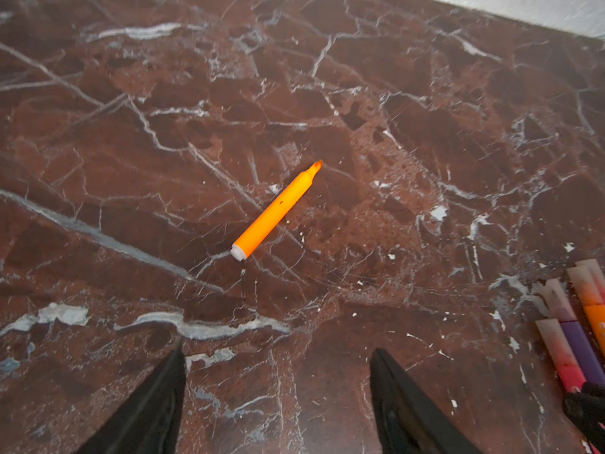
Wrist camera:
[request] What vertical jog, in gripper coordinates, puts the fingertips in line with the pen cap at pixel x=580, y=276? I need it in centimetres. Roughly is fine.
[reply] down 9 cm
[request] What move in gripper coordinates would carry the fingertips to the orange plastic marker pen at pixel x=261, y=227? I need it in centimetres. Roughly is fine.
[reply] left 1 cm, down 3 cm and forward 14 cm
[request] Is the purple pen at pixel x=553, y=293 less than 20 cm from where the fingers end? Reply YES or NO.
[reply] NO
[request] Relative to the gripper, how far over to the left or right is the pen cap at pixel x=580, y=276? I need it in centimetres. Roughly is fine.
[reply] right 31 cm
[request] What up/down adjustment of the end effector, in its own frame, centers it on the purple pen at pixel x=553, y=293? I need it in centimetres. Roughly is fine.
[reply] down 9 cm
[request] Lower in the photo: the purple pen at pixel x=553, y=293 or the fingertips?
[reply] the fingertips
